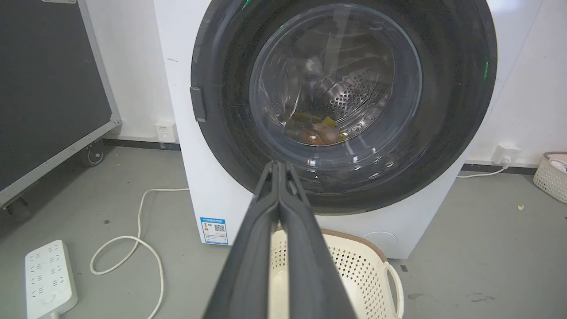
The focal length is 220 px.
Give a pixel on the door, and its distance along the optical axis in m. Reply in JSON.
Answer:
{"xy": [221, 146], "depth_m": 0.427}

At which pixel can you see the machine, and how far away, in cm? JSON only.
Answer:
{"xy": [260, 145], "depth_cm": 44.8}

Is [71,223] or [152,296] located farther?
[71,223]

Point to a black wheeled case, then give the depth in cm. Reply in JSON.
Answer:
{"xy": [48, 88], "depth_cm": 70.9}

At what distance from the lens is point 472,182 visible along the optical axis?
98.8cm

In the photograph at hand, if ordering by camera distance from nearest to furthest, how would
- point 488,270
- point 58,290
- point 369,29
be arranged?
point 369,29 → point 58,290 → point 488,270

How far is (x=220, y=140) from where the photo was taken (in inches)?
16.56

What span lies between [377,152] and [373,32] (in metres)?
0.220

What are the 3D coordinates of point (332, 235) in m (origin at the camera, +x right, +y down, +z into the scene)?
(0.129, 0.206, 0.555)

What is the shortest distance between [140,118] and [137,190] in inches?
15.26

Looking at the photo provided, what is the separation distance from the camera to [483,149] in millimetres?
1005

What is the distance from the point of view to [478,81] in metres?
0.321

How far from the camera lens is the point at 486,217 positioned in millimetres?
805

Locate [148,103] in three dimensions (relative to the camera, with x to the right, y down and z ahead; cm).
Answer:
(-63.1, -24.2, 101.6)

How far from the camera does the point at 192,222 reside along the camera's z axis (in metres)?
0.745

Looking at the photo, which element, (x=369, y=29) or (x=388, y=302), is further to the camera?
(x=388, y=302)

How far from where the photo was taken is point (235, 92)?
0.393m

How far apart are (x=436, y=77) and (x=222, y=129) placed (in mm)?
376

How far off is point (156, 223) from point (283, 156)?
0.557 meters

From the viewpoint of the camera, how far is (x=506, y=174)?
1049mm
